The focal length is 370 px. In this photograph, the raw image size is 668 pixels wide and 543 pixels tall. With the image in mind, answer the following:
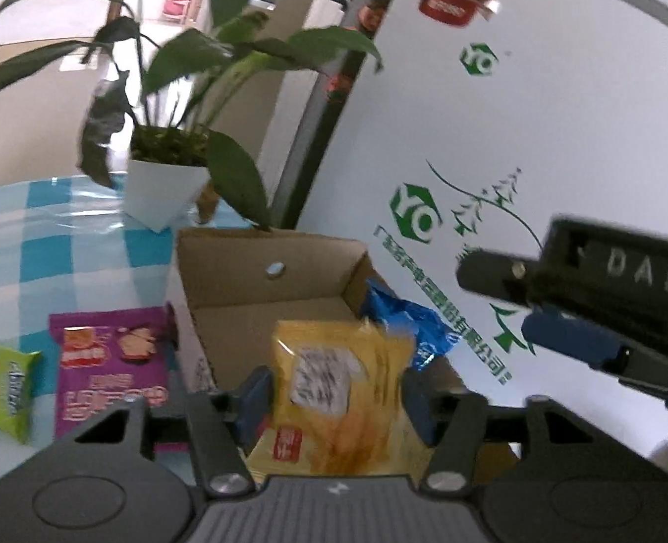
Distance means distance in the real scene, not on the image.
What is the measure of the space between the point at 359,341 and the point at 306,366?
0.022 m

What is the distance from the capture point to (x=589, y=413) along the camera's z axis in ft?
0.783

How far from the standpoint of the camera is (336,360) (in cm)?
13.1

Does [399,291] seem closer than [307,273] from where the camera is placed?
No

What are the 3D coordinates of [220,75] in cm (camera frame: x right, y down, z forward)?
(-9.4, -16.4, 26.6)

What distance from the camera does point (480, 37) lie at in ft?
0.904

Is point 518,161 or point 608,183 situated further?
point 518,161

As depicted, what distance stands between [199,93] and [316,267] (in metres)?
0.191

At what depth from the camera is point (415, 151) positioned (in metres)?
0.363

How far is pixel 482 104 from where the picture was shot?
0.291 meters

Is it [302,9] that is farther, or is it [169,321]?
[302,9]

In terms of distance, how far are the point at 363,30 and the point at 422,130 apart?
0.649 feet

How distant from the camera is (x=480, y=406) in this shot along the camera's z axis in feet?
0.298

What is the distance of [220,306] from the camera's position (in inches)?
11.95

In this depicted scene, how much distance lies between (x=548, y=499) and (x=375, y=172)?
0.395 meters

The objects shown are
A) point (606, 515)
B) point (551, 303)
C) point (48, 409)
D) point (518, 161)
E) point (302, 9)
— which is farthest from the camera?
point (302, 9)

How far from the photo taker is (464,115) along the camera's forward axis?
1.012 ft

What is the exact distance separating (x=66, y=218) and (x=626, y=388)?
1.763ft

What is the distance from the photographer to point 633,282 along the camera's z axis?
0.063m

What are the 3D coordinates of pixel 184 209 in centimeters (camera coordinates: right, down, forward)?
(-15.2, -6.4, 35.3)

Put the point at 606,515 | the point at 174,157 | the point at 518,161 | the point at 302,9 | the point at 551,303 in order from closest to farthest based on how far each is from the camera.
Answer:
1. the point at 606,515
2. the point at 551,303
3. the point at 518,161
4. the point at 174,157
5. the point at 302,9

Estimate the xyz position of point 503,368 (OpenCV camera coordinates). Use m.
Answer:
(0.156, 0.089, 0.308)

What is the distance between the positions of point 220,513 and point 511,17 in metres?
0.377
